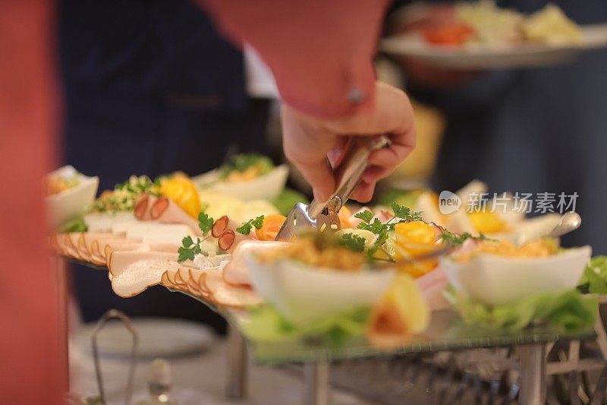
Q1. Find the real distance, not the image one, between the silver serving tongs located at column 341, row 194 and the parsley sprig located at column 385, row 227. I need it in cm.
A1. about 4.6 centimetres

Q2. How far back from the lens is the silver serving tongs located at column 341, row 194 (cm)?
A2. about 112.4 centimetres

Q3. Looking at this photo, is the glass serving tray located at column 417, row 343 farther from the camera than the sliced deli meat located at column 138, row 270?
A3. no

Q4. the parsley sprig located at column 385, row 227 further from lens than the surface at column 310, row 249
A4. yes

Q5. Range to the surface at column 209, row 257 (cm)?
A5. about 116.9 centimetres

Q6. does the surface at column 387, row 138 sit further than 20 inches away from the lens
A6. yes

